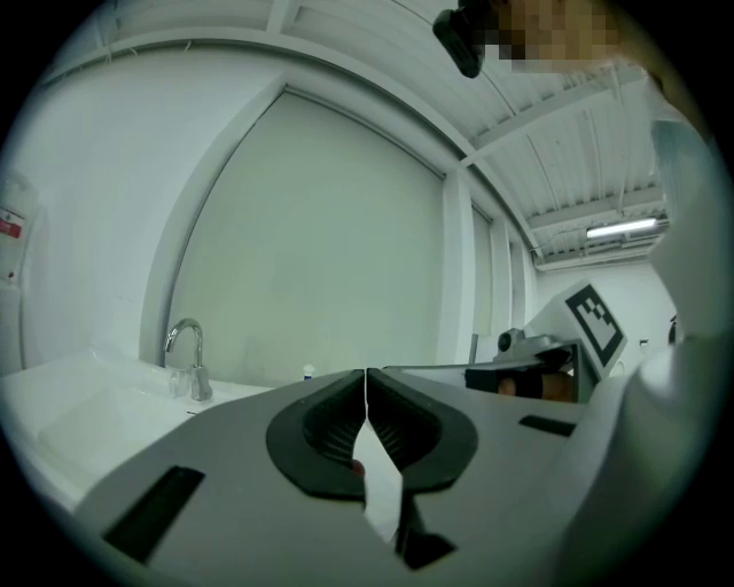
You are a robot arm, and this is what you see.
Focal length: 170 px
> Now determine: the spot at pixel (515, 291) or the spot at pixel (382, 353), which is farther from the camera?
the spot at pixel (515, 291)
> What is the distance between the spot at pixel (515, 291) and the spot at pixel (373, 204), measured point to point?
260.9 cm
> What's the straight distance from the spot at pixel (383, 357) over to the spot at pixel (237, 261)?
88.5 cm
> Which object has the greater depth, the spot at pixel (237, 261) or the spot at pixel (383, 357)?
the spot at pixel (383, 357)
